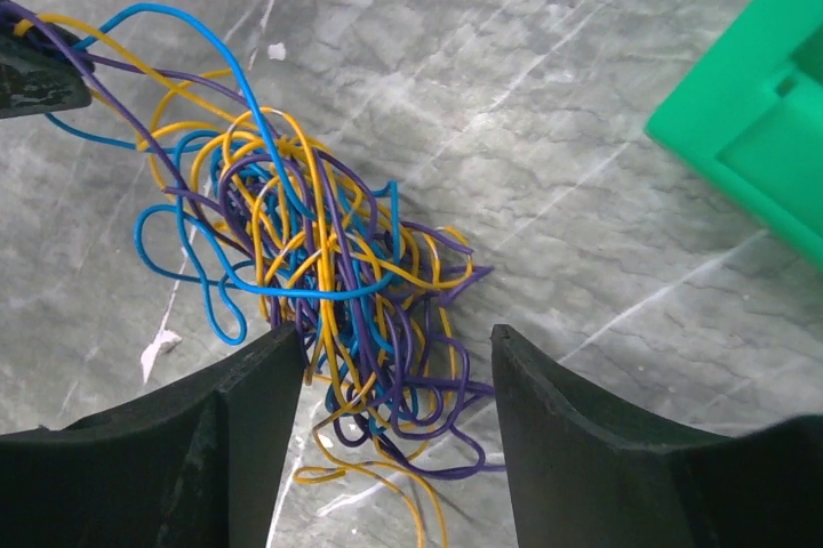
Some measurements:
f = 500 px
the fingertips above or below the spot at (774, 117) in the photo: below
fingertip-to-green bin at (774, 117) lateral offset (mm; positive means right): 72
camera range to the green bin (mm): 90
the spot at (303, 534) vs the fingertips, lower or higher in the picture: lower
